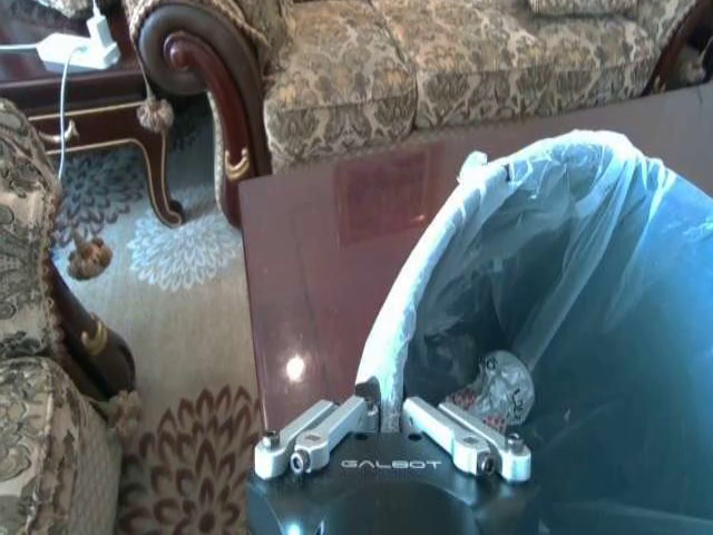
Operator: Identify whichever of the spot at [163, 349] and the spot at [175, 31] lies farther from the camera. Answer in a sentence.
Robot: The spot at [163, 349] is further away.
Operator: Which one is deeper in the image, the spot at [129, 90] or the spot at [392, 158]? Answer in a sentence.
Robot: It would be the spot at [129, 90].
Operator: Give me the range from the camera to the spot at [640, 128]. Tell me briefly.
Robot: Depth: 99.9 centimetres.
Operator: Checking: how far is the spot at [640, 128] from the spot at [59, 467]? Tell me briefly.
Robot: About 144.3 centimetres.
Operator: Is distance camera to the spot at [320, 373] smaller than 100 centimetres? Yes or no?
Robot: Yes.
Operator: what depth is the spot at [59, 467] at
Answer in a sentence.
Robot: It's about 59.2 centimetres away.
